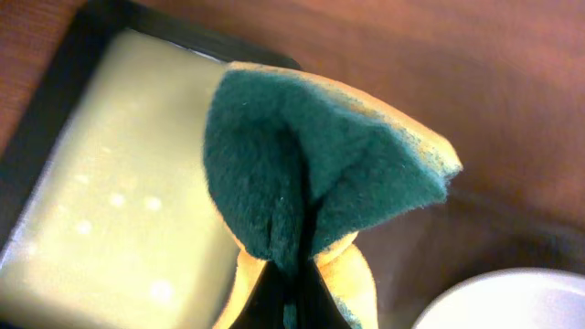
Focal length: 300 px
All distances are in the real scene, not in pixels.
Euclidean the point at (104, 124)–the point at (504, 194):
35 cm.
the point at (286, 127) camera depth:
9 cm.
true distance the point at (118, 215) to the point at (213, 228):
8 cm.
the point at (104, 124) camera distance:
25 cm.
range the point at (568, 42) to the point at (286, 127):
34 cm.
